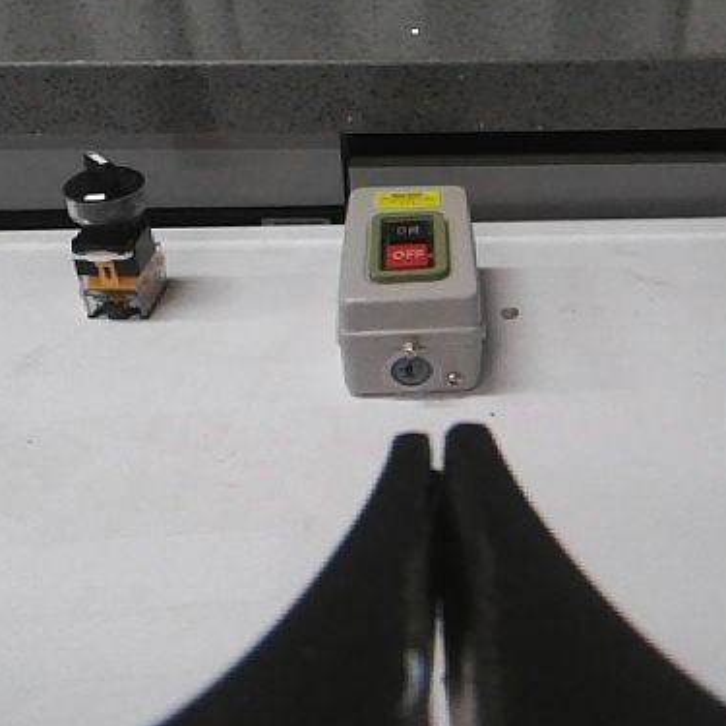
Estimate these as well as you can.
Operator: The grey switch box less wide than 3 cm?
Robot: No
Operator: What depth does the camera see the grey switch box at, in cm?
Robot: 37.6 cm
